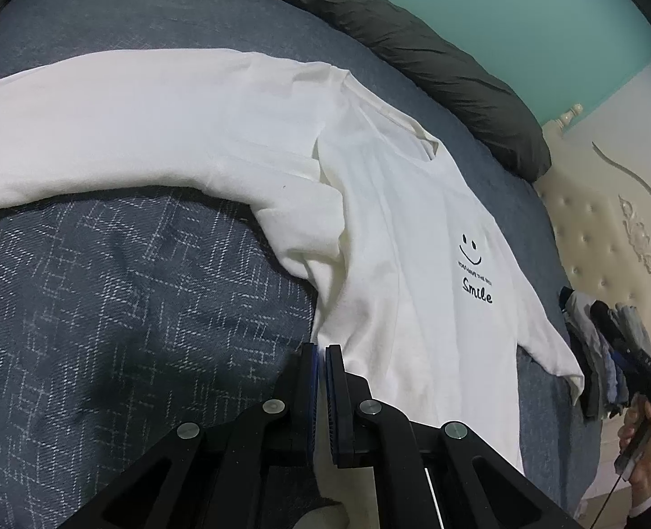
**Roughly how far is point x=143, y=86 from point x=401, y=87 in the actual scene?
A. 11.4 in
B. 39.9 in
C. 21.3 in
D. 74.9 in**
C

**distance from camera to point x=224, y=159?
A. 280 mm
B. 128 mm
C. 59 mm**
B

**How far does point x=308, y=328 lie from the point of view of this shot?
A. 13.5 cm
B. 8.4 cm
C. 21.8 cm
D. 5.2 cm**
A

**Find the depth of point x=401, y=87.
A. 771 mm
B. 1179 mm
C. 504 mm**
C

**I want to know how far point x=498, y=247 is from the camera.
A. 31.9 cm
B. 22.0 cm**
A

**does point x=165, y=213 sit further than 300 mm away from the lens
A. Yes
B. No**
B

